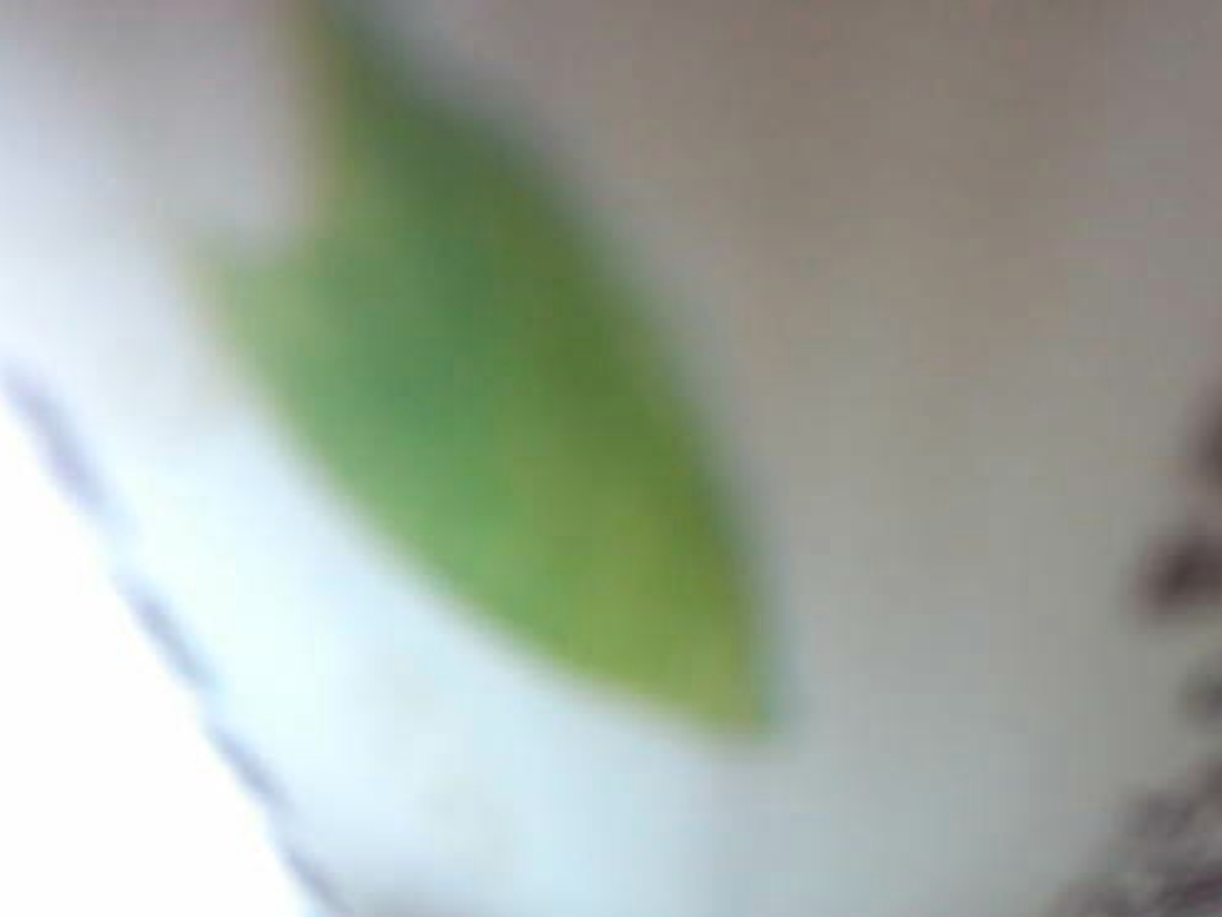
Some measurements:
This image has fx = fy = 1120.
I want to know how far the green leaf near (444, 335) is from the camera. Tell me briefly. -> The green leaf near (444, 335) appears at a camera distance of 1.4 in.
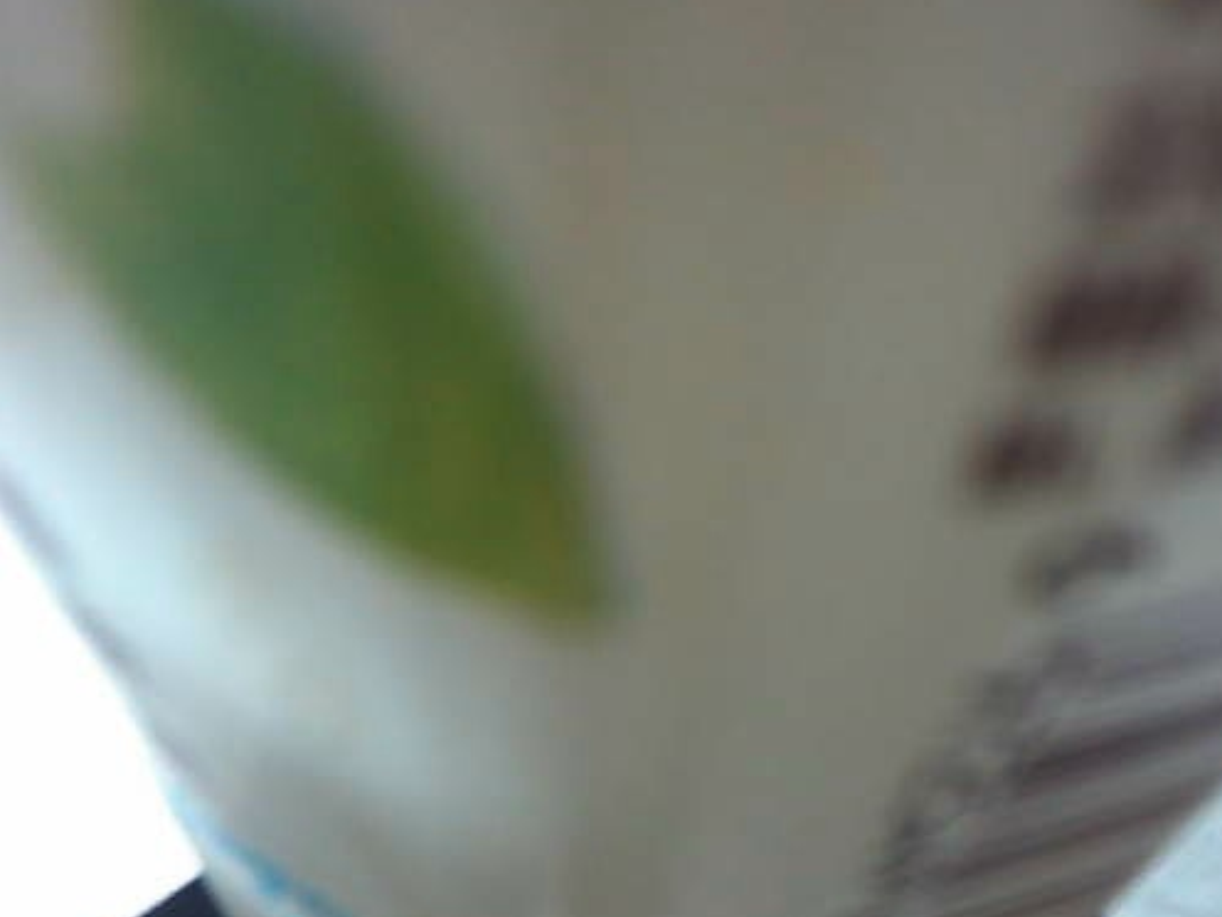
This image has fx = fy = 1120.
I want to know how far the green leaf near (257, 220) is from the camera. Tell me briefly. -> The green leaf near (257, 220) appears at a camera distance of 1.5 in.
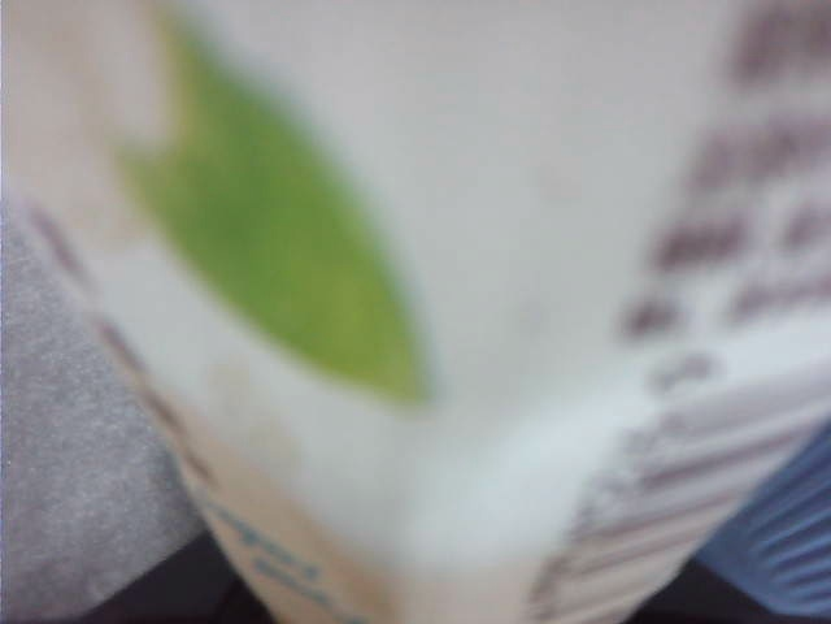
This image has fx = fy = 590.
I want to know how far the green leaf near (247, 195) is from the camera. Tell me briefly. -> The green leaf near (247, 195) appears at a camera distance of 2.1 in.
